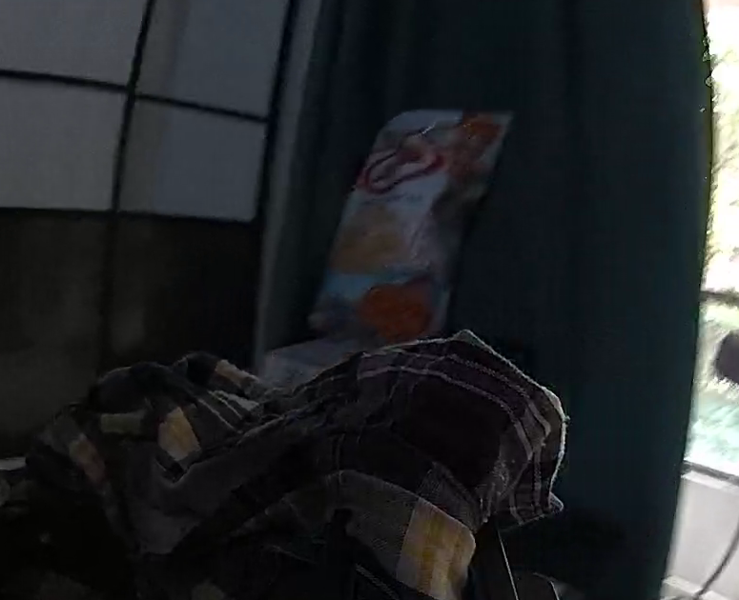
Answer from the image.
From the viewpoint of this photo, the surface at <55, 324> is 54.9 centimeters away.
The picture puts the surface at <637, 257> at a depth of 45.8 centimeters.
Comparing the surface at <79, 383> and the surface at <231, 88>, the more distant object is the surface at <231, 88>.
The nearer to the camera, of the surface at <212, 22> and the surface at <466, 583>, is the surface at <466, 583>.
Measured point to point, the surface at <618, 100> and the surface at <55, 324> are 57.4 centimeters apart.
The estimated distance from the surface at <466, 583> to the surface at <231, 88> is 67.4 centimeters.
